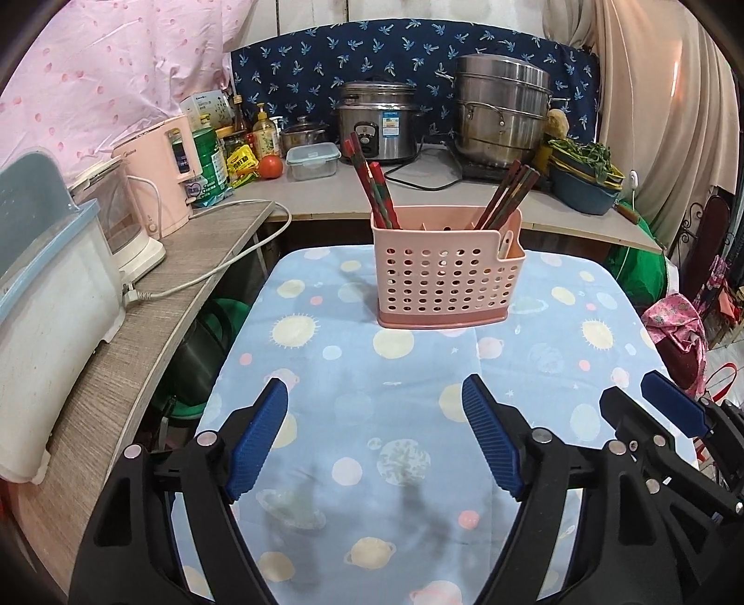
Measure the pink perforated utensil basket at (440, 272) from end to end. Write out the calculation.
Physical size ~ 15.9 cm
Edge pixels: (447, 206), (449, 328)
Apparent size = sqrt((449 - 447)**2 + (328 - 206)**2) = 122 px
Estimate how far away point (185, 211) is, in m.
0.524
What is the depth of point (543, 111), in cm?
54.1
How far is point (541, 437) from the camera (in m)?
0.069
